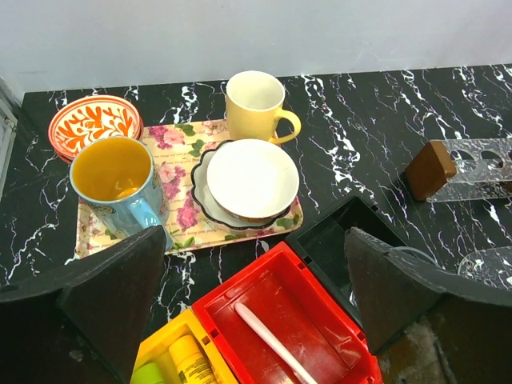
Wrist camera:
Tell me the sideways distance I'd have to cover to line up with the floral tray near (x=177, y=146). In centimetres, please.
left 12.6 cm

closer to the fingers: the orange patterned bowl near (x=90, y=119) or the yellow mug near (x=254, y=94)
the yellow mug

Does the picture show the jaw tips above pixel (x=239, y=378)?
yes

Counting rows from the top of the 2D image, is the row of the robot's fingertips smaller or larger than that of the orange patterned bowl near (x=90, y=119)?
larger

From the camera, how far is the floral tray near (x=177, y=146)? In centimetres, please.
49.2 cm

